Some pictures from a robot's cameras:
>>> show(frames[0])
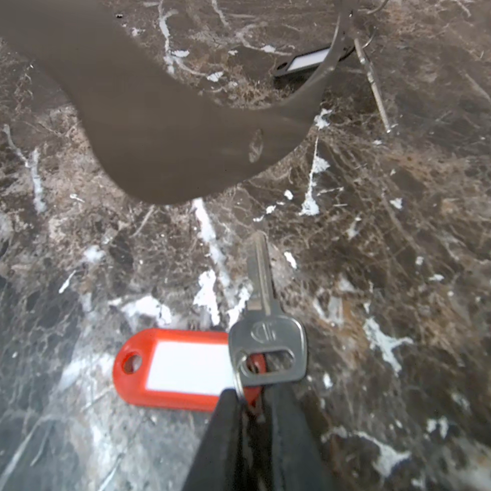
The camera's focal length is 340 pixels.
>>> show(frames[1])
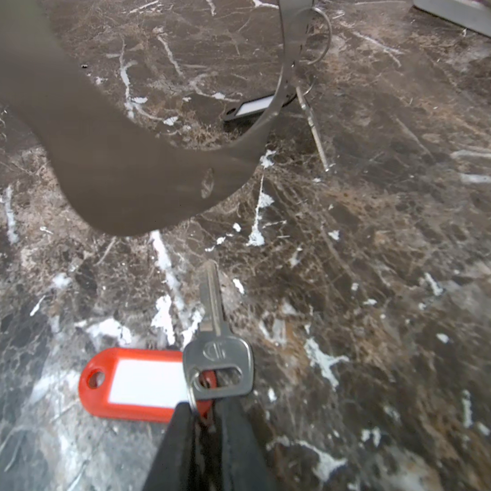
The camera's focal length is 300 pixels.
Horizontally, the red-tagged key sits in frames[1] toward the left.
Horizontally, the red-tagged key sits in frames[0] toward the left.
